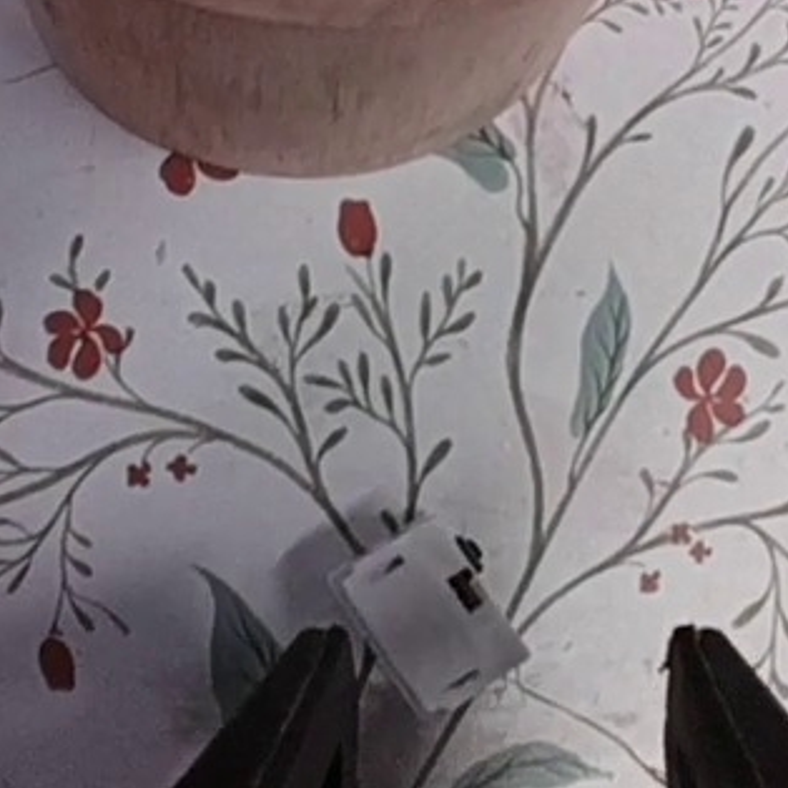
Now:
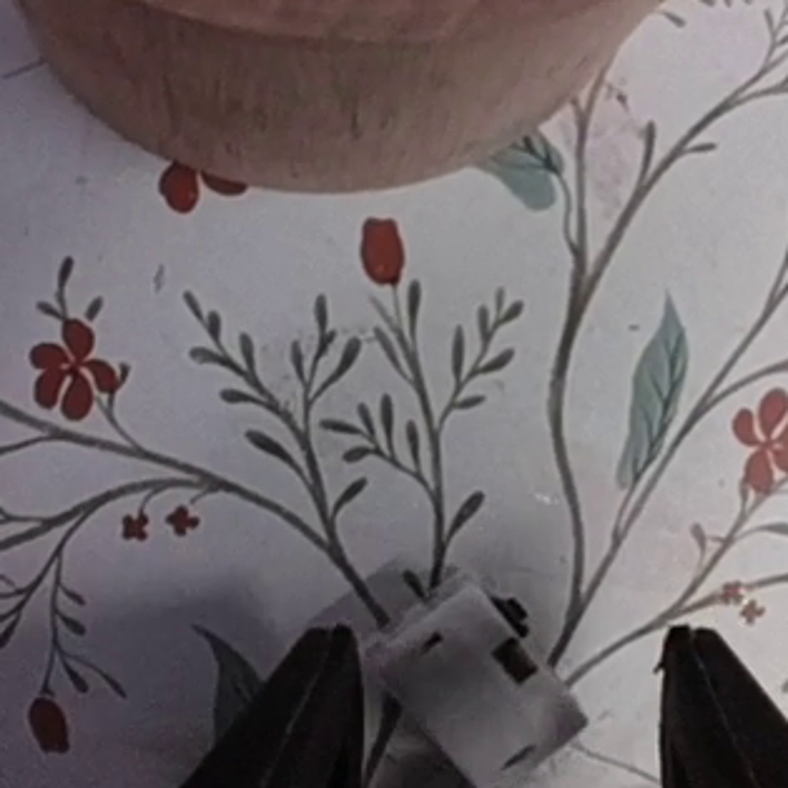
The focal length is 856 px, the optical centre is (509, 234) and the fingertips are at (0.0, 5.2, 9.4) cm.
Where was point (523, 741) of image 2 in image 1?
[469, 665]
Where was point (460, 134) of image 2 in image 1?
[424, 120]
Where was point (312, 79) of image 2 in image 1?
[303, 61]
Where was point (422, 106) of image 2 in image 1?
[394, 90]
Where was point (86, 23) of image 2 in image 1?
[112, 19]
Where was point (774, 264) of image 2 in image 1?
[707, 239]
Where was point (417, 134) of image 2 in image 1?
[389, 118]
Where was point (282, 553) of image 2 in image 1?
[272, 496]
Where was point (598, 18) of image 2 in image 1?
[540, 13]
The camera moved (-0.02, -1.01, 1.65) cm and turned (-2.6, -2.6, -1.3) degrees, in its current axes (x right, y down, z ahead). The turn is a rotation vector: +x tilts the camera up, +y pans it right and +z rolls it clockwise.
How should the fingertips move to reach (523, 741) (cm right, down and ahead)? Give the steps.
Match in image 1: (469, 665)
Lens distortion: too large to triangulate
Depth by eye ≈ 9.6 cm
Right of the camera ≈ 0.2 cm
Down from the camera ≈ 6.4 cm
From the fingertips = (right, down, depth) - fingertips = (0.2, 6.4, 9.6) - (0.0, 5.2, 9.4) = (0.2, 1.2, 0.2) cm
Between the fingers? maybe
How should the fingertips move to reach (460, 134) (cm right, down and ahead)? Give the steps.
Match in image 1: (424, 120)
Lens distortion: small
With the camera's turn undone = (424, 120) rotated by (2.6, 2.6, 1.3) degrees = (466, 79)
Parallax in y = 79 - 134 = -55 px
Pixels from centre = 79 - 234 = -155 px
Depth = (focal length · move down - pixels from centre · move ahead) / parallax = (856 · (-1.01) - (-155) · 1.65) / (-55) = (-864.56 - (-255.75)) / (-55) = -608.81 / (-55) = 11.1 cm
Right of the camera = (x - centre x) · depth / focal length = (460 - 509) · 11.1 / 856 = -0.6 cm
Down from the camera = (y - centre y) · depth / focal length = (134 - 234) · 11.1 / 856 = -1.3 cm
From the fingertips = (right, down, depth) - fingertips = (-0.6, -1.3, 11.1) - (0.0, 5.2, 9.4) = (-0.6, -6.5, 1.7) cm
Between the fingers? no
